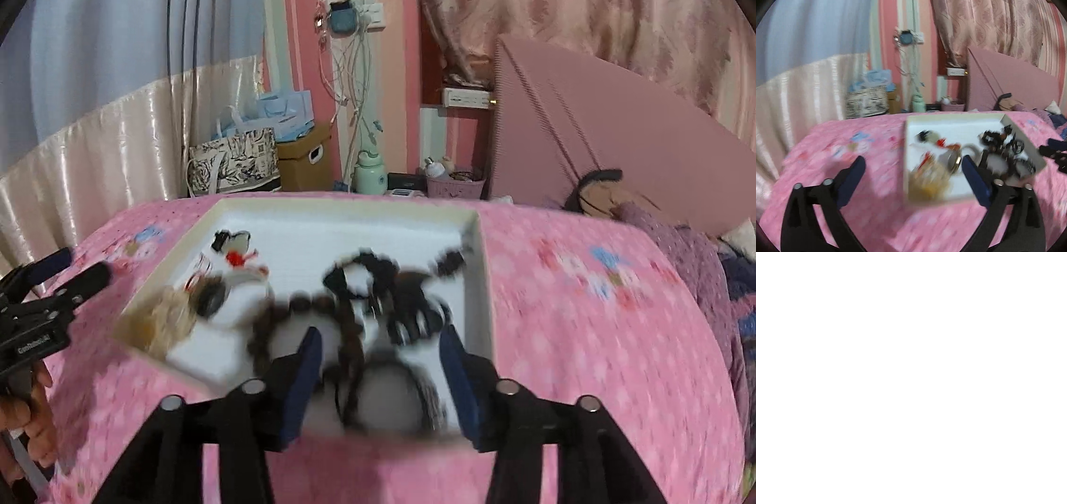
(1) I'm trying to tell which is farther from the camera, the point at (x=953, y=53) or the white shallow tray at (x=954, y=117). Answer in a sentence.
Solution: The farther one is the point at (x=953, y=53).
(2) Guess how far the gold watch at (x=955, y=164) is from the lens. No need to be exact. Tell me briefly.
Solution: Somewhere near 8 inches.
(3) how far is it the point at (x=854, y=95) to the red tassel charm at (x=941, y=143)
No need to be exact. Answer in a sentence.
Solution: I'd say 20 inches.
